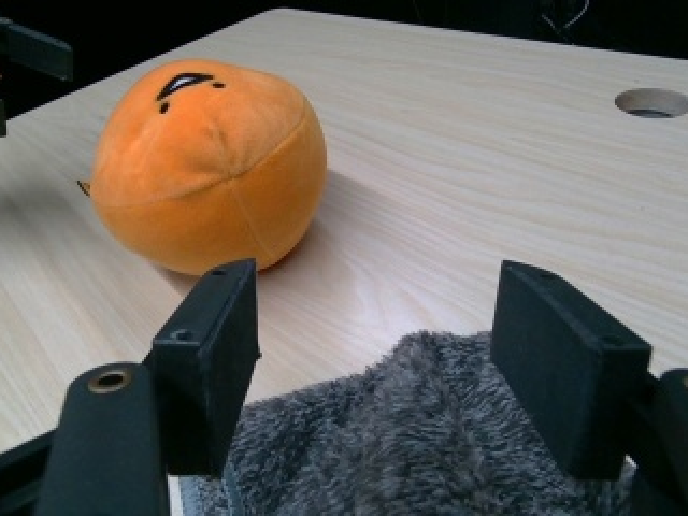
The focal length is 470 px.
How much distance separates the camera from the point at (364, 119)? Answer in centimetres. Around 39.4 cm.
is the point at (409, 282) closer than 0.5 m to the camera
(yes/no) Yes
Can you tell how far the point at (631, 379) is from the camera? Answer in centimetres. The camera is 6.9 cm from the point at (631, 379).
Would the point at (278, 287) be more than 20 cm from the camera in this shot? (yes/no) Yes
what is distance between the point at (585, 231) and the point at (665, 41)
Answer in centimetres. Looks like 164.0 cm.
